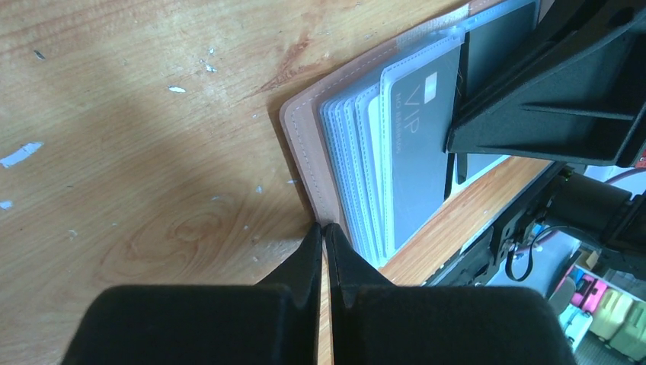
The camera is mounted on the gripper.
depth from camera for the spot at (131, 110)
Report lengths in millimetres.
85 millimetres.

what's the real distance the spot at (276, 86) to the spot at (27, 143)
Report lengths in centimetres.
6.6 centimetres.

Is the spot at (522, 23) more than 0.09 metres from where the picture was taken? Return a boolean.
True

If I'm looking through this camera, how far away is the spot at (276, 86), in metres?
0.108 metres.

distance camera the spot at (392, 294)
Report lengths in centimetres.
3.3 centimetres.

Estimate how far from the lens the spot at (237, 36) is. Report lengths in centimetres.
9.4 centimetres.

